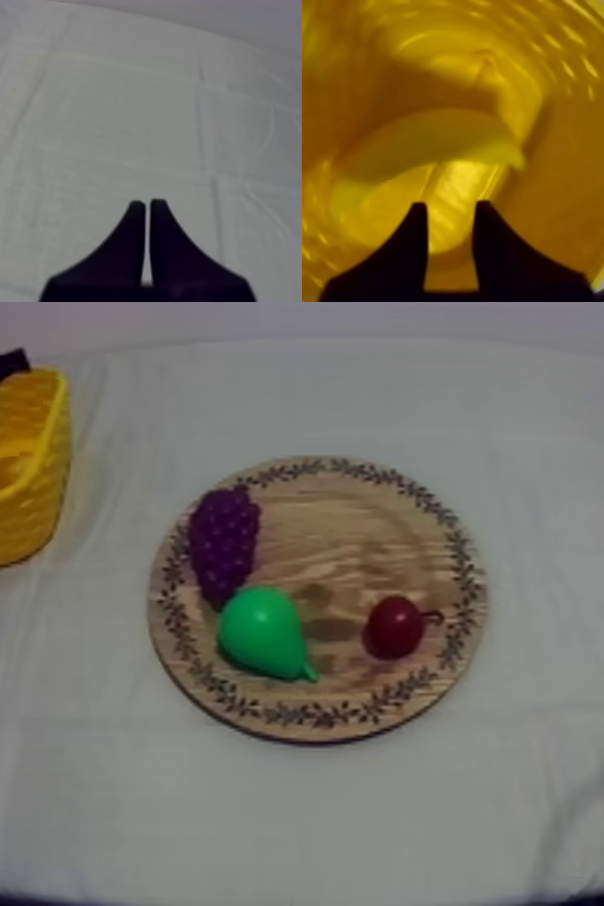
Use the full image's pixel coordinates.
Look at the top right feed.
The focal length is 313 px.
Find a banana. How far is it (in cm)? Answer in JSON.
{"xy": [425, 148], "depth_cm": 21.6}
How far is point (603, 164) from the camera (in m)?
0.162
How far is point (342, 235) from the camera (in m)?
0.223
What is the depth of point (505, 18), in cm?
18.4
